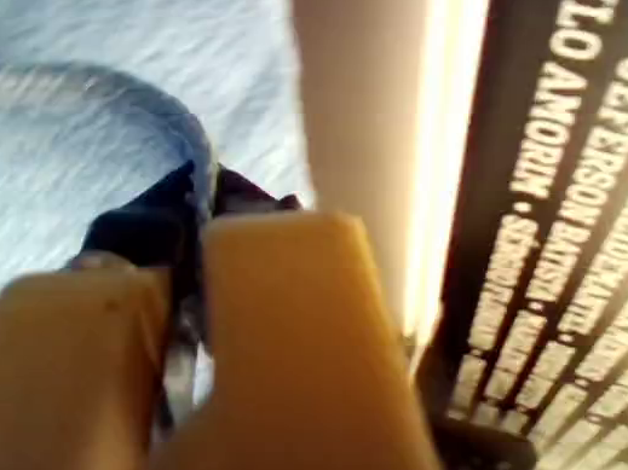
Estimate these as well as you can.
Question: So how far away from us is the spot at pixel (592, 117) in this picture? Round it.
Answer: 45 centimetres.

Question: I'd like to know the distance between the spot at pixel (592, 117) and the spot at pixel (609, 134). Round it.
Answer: 2 centimetres.

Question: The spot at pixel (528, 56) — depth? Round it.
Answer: 43 centimetres.

